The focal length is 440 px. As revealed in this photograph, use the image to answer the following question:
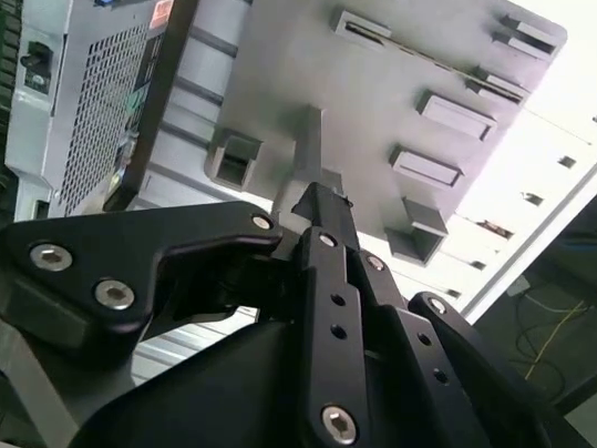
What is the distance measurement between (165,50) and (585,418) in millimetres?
2004

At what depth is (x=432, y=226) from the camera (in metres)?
0.352

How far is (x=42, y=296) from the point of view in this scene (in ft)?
0.222

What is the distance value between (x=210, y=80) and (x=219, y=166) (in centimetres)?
6.8

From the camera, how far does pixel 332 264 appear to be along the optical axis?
0.112 meters

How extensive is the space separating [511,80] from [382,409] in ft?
1.033

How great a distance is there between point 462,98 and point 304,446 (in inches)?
12.76

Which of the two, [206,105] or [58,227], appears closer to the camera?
[58,227]

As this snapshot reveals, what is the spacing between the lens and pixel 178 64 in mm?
320

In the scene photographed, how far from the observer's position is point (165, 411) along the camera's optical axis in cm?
6.2

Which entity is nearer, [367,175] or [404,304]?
[404,304]

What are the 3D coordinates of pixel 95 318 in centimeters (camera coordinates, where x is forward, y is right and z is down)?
(6.7, -3.2, 1.5)

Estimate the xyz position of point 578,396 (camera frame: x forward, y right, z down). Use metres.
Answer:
(1.667, 1.076, 0.661)

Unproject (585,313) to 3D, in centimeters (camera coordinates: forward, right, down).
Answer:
(145.9, 96.0, 29.8)

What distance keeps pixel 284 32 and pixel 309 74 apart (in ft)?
0.113

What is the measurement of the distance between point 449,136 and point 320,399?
319 millimetres

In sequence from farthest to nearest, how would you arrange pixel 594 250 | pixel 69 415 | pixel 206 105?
pixel 594 250
pixel 206 105
pixel 69 415

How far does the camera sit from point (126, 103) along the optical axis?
29.0 centimetres

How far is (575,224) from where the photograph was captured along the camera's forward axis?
125.5 cm

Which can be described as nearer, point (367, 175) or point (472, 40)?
point (472, 40)

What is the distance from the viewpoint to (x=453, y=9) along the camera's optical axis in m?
0.304

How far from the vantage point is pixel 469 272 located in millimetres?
427

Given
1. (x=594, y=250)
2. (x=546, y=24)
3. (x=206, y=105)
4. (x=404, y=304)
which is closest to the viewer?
(x=404, y=304)
